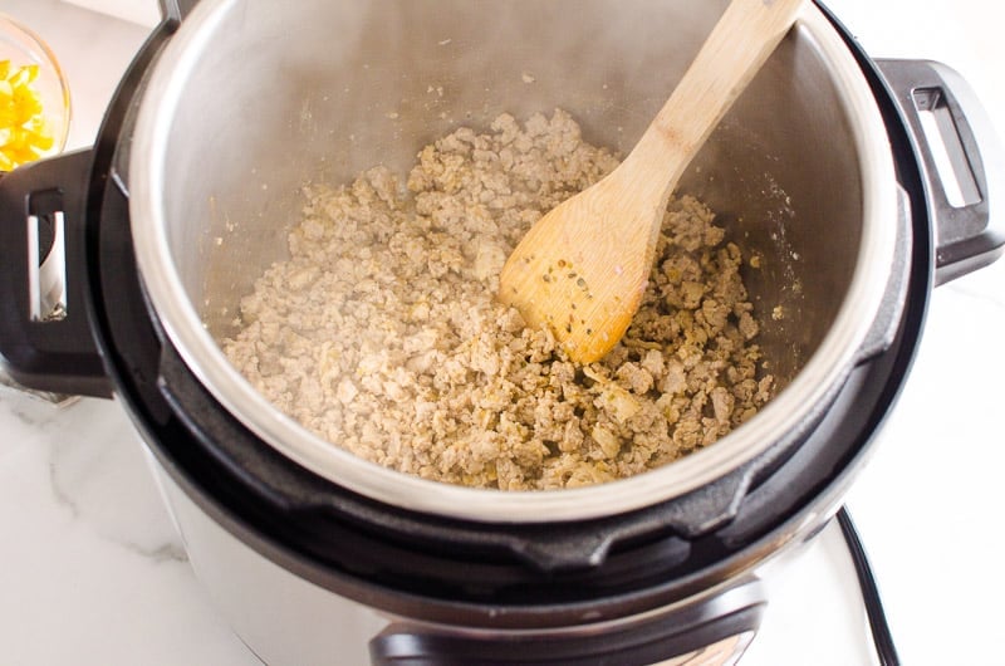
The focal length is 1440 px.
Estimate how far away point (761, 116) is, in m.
0.59
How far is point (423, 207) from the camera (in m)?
0.66
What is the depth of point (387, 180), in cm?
66.1
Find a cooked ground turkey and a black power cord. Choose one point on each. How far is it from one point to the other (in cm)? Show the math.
Cooked ground turkey: at (471, 356), depth ≈ 59.6 cm
Black power cord: at (869, 592), depth ≈ 62.1 cm
Offset across the image ≈ 19.9 cm
Depth offset = 62.1 − 59.6 = 2.5 cm
Total distance = √(offset across the image² + depth offset²) = √(19.9² + 2.5²) = 20.1 cm
